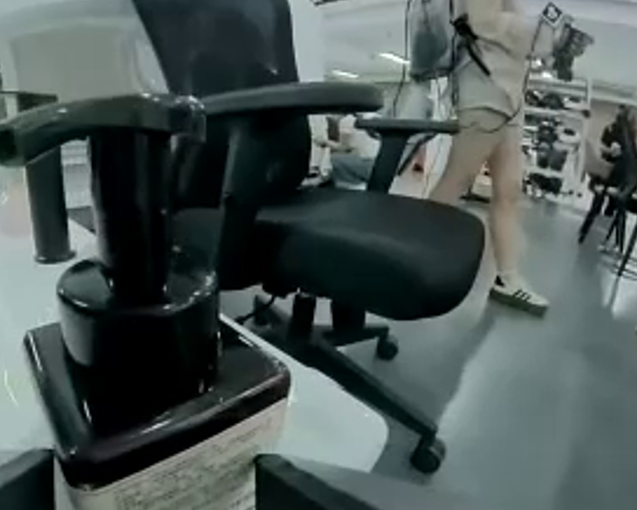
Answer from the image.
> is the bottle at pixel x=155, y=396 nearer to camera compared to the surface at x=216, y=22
Yes
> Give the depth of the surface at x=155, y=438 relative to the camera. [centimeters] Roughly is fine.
~7 cm
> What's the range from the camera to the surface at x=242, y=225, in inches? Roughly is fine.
~19 in
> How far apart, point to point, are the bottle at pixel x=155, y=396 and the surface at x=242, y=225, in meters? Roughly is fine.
~0.40 m
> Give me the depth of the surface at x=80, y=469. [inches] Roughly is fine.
~2 in
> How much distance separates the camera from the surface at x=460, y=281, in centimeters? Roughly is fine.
~50 cm
